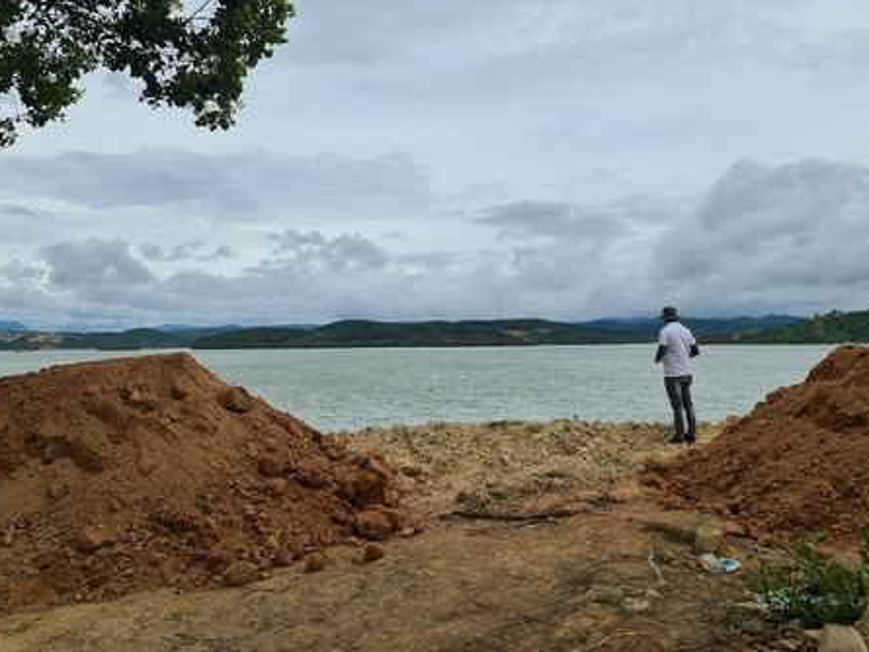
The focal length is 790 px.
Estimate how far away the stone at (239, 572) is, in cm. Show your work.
Opposite edges: (219, 576), (259, 570)
Actual size ≈ 38.3 cm
Size in the image = √((259 − 219)² + (576 − 570)²) = 40 px
Distance = focal length × actual size ÷ size in the image = 790 × 38.3 ÷ 40 = 756.4 cm
